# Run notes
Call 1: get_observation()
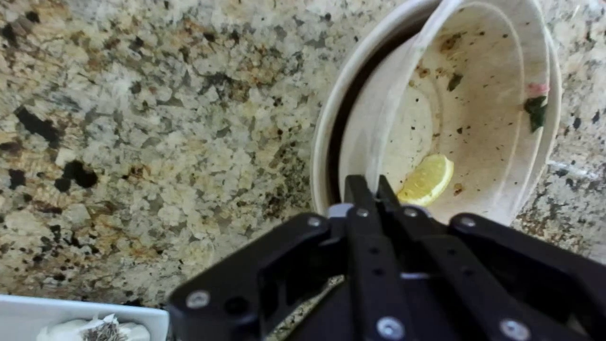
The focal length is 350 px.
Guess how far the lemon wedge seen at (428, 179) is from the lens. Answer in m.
0.263

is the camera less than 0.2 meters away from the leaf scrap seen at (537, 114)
No.

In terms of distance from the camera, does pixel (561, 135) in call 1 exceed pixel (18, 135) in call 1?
Yes.

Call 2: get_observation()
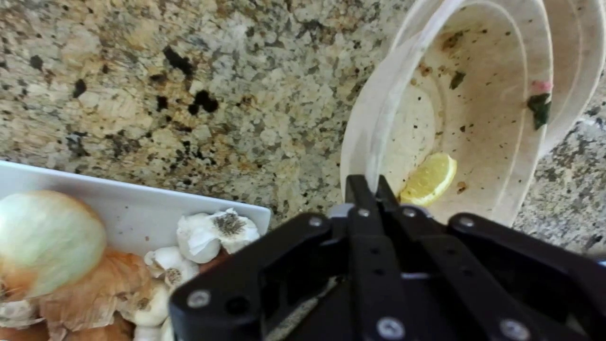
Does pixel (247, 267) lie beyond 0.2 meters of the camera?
No.

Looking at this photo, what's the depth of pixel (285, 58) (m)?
0.324

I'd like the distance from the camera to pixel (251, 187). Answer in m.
0.372

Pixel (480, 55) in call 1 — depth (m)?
0.244

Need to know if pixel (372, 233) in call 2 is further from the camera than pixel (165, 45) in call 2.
No.

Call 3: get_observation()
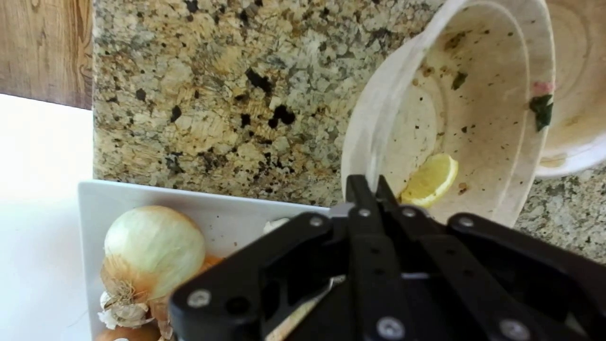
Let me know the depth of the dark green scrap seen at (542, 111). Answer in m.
0.242

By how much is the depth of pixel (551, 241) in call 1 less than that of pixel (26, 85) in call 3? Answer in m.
0.836

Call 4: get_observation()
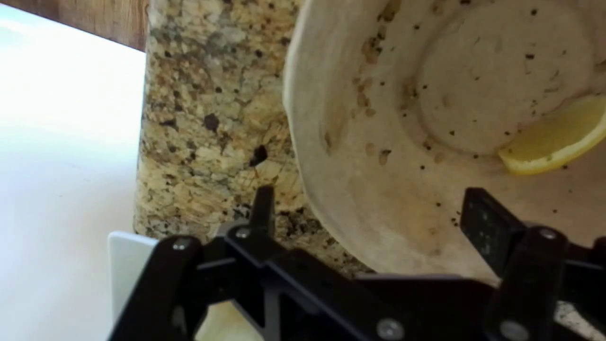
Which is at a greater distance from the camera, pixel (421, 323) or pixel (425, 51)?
pixel (425, 51)

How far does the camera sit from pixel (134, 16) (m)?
1.106

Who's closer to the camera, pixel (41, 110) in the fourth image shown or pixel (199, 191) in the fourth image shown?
pixel (199, 191) in the fourth image shown

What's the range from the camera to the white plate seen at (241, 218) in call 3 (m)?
0.380

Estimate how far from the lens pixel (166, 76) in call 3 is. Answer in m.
0.332

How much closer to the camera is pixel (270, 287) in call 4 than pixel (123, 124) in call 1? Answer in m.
0.154

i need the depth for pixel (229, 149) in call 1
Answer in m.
0.270

